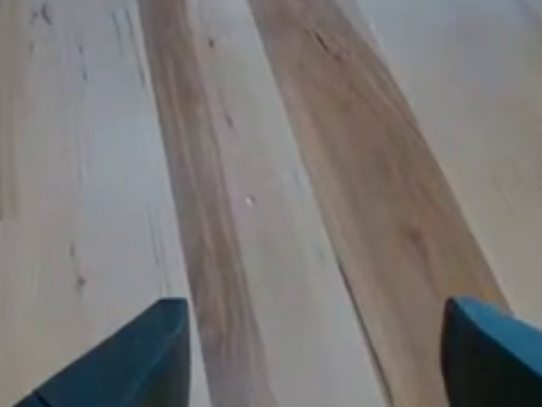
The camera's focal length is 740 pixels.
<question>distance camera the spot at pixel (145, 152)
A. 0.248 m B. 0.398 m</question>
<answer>A</answer>
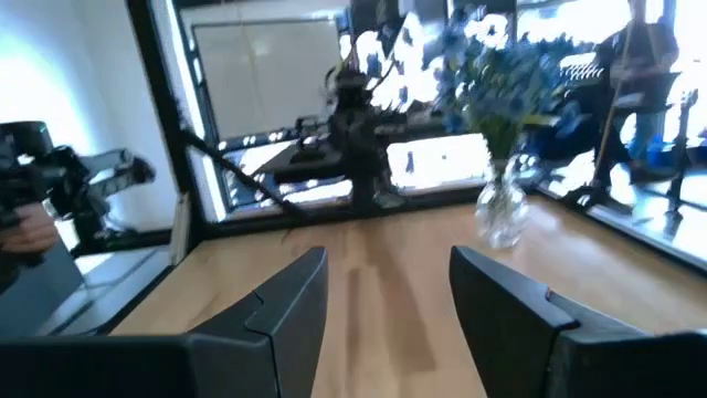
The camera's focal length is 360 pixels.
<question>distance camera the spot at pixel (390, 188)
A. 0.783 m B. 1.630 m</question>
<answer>A</answer>
